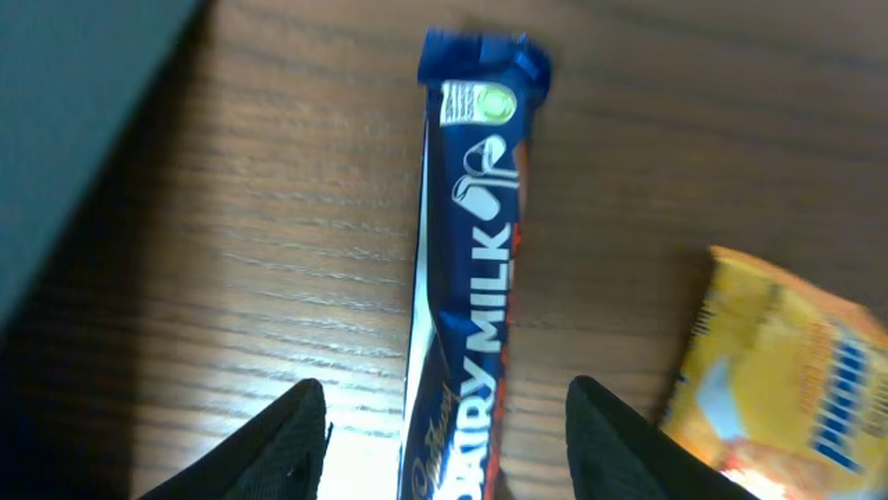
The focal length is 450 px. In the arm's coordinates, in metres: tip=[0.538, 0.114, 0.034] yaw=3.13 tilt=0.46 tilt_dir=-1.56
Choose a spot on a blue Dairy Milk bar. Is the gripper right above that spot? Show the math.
Blue Dairy Milk bar: at (472, 278)
Going straight down, the gripper lands at: (440, 385)
Gap right in the picture ≈ 0.009 m
Gap up in the picture ≈ 0.027 m
Picture right, in the arm's axes = (cos(yaw), sin(yaw)) = (cos(3.13), sin(3.13)) = (-1.000, 0.012)
Picture up, in the arm's axes = (-sin(yaw), cos(yaw)) = (-0.012, -1.000)
Move = gap right × picture right + gap up × picture up = 0.009 × (-1.000, 0.012) + 0.027 × (-0.012, -1.000) = (-0.009, -0.027) m
Goal = tip + move = (0.538, 0.114) + (-0.009, -0.027) = (0.529, 0.087) m
Length of the move = √((-0.009)² + (-0.027)²) = 0.028 m
Lined up (within 0.02 m)? 0.028 ≥ 0.02, so no
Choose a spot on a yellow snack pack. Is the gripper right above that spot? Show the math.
Yellow snack pack: at (784, 375)
Going straight down, the gripper lands at: (440, 385)
Gap right in the picture ≈ 0.085 m
Gap up in the picture ≈ 0.004 m
Picture right, in the arm's axes = (cos(yaw), sin(yaw)) = (cos(3.13), sin(3.13)) = (-1.000, 0.012)
Picture up, in the arm's axes = (-sin(yaw), cos(yaw)) = (-0.012, -1.000)
Move = gap right × picture right + gap up × picture up = 0.085 × (-1.000, 0.012) + 0.004 × (-0.012, -1.000) = (-0.085, -0.003) m
Goal = tip + move = (0.538, 0.114) + (-0.085, -0.003) = (0.453, 0.111) m
Length of the move = √((-0.085)² + (-0.003)²) = 0.085 m
Lined up (within 0.02 m)? 0.085 ≥ 0.02, so no
